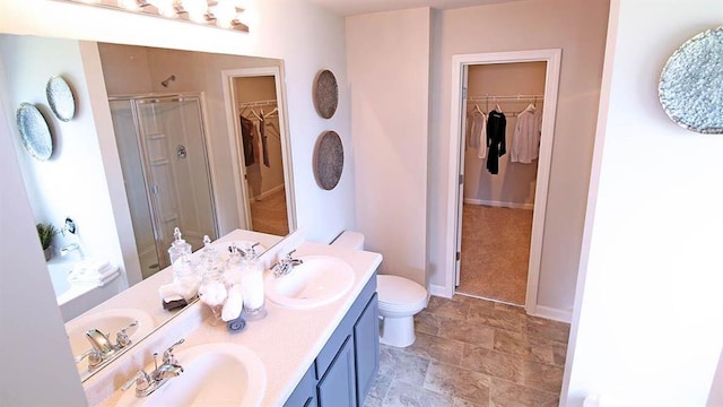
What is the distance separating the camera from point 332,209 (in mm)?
2879

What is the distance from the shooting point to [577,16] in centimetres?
240

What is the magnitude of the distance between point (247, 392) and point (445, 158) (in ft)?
7.46

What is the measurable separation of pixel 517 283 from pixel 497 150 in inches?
83.7

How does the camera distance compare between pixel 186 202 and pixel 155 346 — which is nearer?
pixel 155 346

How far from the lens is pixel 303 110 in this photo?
2393mm

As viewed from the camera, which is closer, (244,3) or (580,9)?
(244,3)

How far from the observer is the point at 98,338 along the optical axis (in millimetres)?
1205

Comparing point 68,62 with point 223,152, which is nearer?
point 68,62

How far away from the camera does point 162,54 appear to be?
1.43m

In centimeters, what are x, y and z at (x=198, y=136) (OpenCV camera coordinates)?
(-72, -30, 166)

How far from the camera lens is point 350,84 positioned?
9.66ft

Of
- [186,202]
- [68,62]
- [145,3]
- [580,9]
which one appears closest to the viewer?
[68,62]

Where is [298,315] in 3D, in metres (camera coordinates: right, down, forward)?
(-0.27, 0.48, 1.60)

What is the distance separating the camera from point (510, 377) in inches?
94.4

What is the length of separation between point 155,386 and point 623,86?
1886 millimetres

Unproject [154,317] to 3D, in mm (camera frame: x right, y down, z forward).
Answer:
(-780, 427, 1411)

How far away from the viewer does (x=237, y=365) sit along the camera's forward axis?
1.33 meters

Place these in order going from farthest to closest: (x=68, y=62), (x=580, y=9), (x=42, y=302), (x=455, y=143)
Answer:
1. (x=455, y=143)
2. (x=580, y=9)
3. (x=68, y=62)
4. (x=42, y=302)

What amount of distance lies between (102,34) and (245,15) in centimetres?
72

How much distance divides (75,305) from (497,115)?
4.74 m

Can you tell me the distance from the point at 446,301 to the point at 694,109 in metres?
2.37

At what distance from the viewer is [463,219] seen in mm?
5281
